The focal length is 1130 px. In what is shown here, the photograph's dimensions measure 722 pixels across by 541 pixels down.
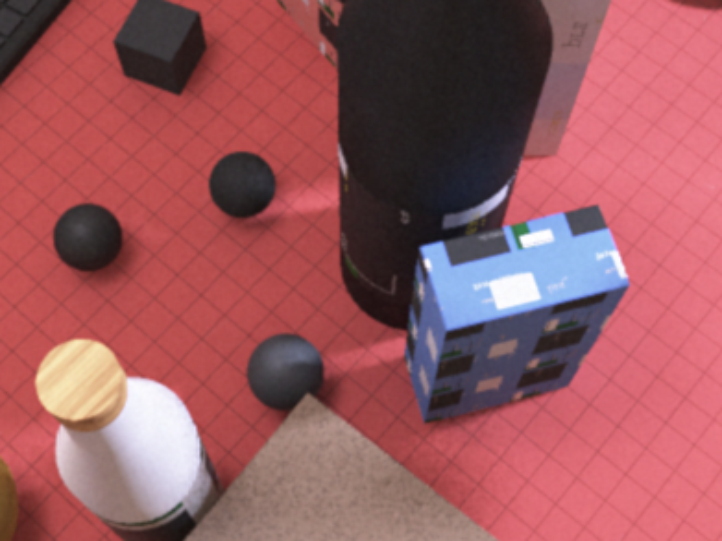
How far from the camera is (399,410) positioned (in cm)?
64.0

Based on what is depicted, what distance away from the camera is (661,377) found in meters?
0.649

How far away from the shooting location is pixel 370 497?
53.4 centimetres

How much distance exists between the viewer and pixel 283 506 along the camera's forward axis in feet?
1.745

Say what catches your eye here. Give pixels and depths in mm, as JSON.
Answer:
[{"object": "bottle", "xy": [434, 91], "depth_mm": 433}, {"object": "cube", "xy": [161, 43], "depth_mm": 686}, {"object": "ball", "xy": [242, 185], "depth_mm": 652}]

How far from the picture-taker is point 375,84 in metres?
0.443

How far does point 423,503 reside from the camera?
21.00 inches

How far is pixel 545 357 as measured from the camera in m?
0.576

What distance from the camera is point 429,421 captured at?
635mm
